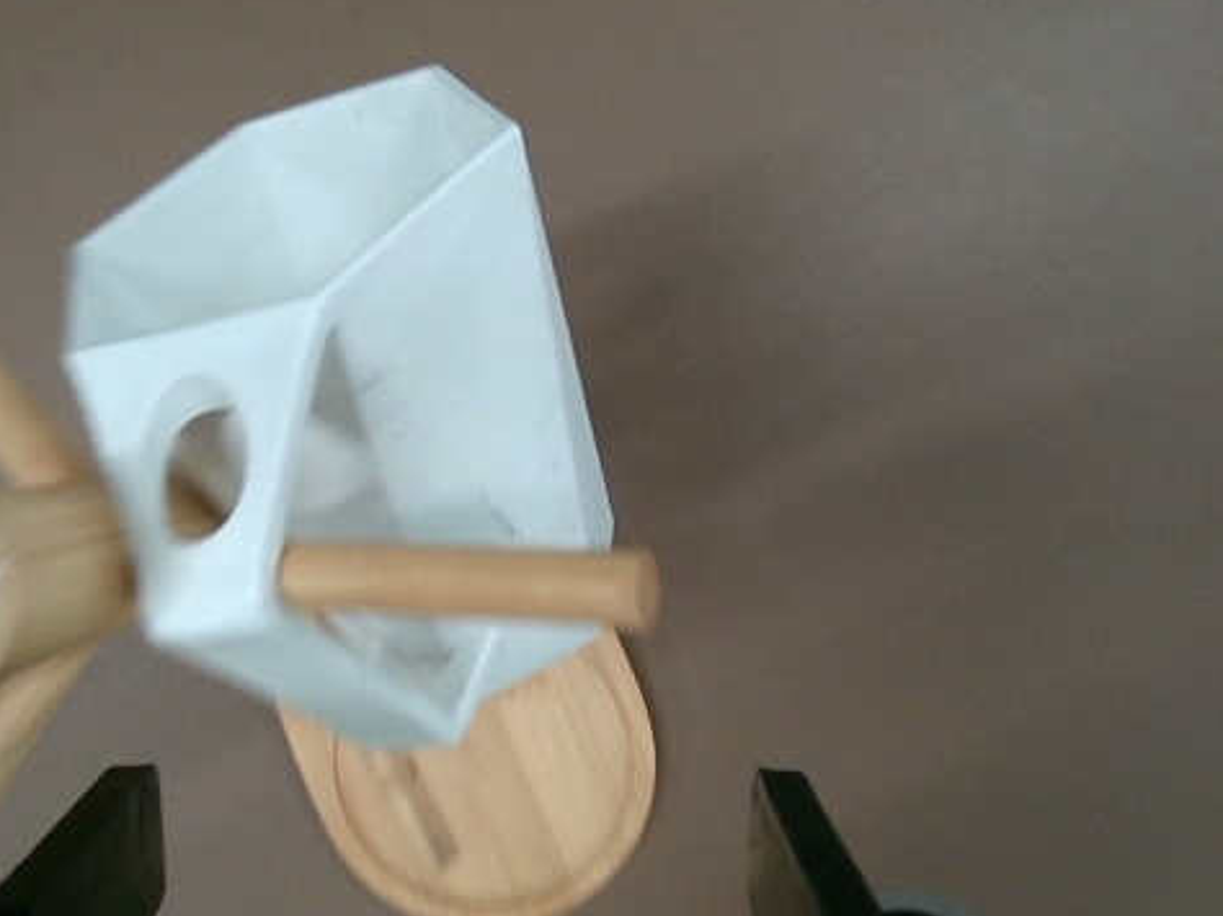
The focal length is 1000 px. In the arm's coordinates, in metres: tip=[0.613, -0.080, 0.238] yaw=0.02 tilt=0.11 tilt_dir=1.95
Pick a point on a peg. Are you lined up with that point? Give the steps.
Peg: at (463, 579)
Going straight down, the gripper lands at: (517, 613)
Offset right in the picture ≈ 0.006 m (measured in the arm's xy plane; from this camera angle, the point appears left of the landing spot)
Offset up in the picture ≈ 0.045 m
Picture right, in the arm's axes = (cos(yaw), sin(yaw)) = (cos(0.02), sin(0.02)) = (1.000, 0.020)
Picture up, in the arm's axes = (-sin(yaw), cos(yaw)) = (-0.020, 1.000)
Move = offset right × picture right + offset up × picture up = 0.006 × (1.000, 0.020) + 0.045 × (-0.020, 1.000) = (0.005, 0.045) m
Target = tip + move = (0.613, -0.080) + (0.005, 0.045) = (0.618, -0.035) m
Length of the move = √(0.005² + 0.045²) = 0.045 m
Lined up (within 0.02 m)? 0.045 ≥ 0.02, so no
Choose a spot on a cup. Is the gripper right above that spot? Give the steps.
Cup: at (437, 339)
Going straight down, the gripper lands at: (517, 613)
Offset right in the picture ≈ 0.000 m
Offset up in the picture ≈ 0.079 m
Picture right, in the arm's axes = (cos(yaw), sin(yaw)) = (cos(0.02), sin(0.02)) = (1.000, 0.020)
Picture up, in the arm's axes = (-sin(yaw), cos(yaw)) = (-0.020, 1.000)
Move = offset right × picture right + offset up × picture up = 0.000 × (1.000, 0.020) + 0.079 × (-0.020, 1.000) = (-0.002, 0.079) m
Target = tip + move = (0.613, -0.080) + (-0.002, 0.079) = (0.611, -0.001) m
Length of the move = √((-0.002)² + 0.079²) = 0.079 m
Lined up (within 0.02 m)? 0.079 ≥ 0.02, so no
